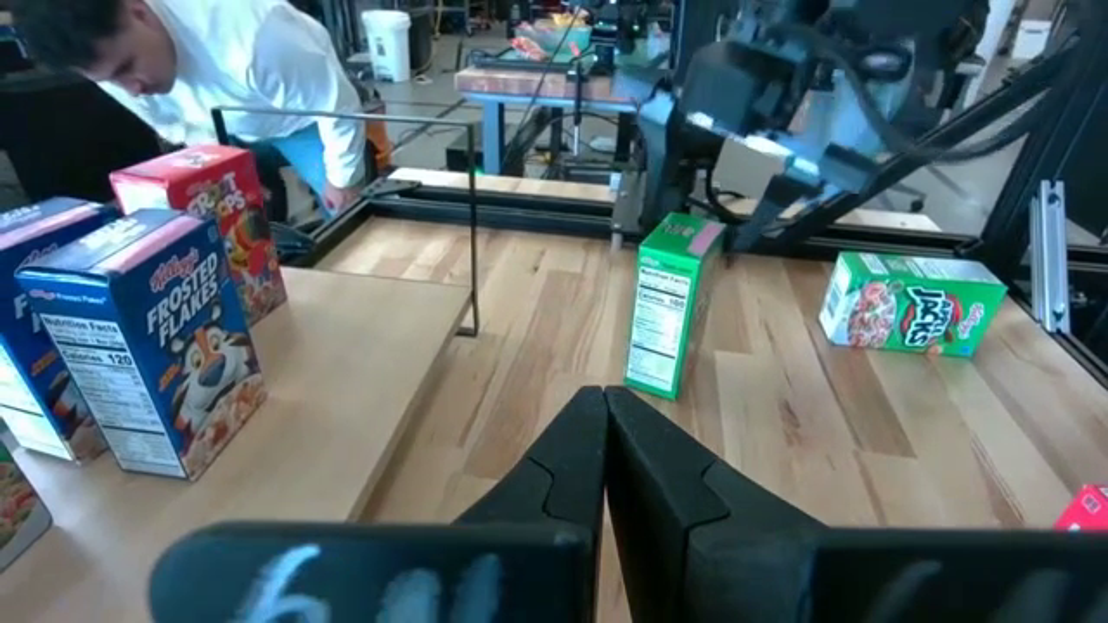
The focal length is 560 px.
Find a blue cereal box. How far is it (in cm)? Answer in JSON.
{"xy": [132, 295], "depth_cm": 24.2}
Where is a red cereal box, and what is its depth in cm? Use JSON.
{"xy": [201, 182], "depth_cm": 34.8}
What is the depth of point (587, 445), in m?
0.078
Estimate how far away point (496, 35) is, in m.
4.915
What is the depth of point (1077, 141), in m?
0.530
